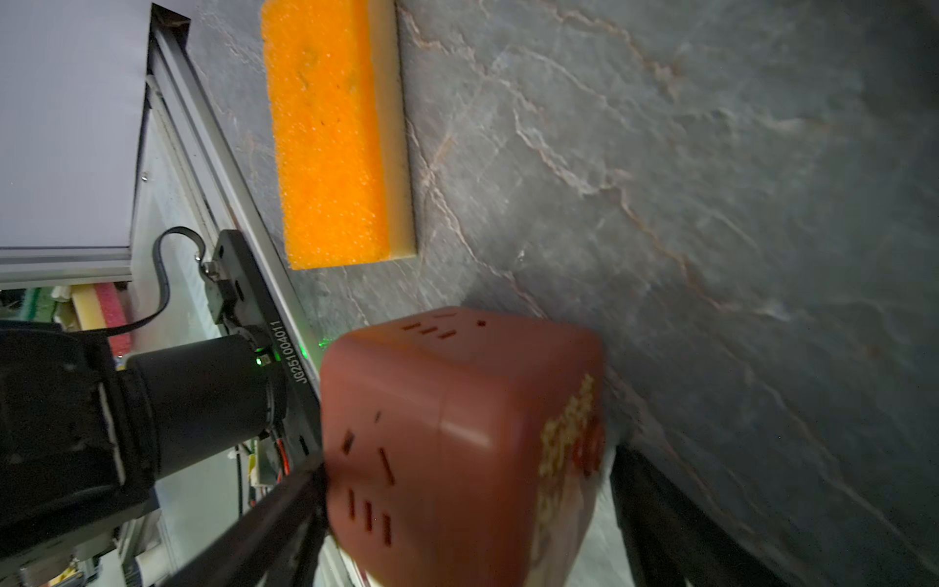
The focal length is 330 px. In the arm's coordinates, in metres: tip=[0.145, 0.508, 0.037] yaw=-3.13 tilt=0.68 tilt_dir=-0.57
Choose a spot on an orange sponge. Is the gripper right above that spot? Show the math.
Orange sponge: at (330, 131)
Where the gripper would land: (472, 475)
Error right in the picture ≈ -0.068 m
Error up in the picture ≈ 0.102 m
Picture right, in the arm's axes = (cos(yaw), sin(yaw)) = (cos(-3.13), sin(-3.13)) = (-1.000, -0.012)
Picture up, in the arm's axes = (-sin(yaw), cos(yaw)) = (0.012, -1.000)
Move = error right × picture right + error up × picture up = -0.068 × (-1.000, -0.012) + 0.102 × (0.012, -1.000) = (0.069, -0.101) m
Goal = tip + move = (0.145, 0.508) + (0.069, -0.101) = (0.214, 0.407) m
Distance to move = √(0.069² + (-0.101)²) = 0.122 m
Lined up (within 0.02 m)? 0.122 ≥ 0.02, so no
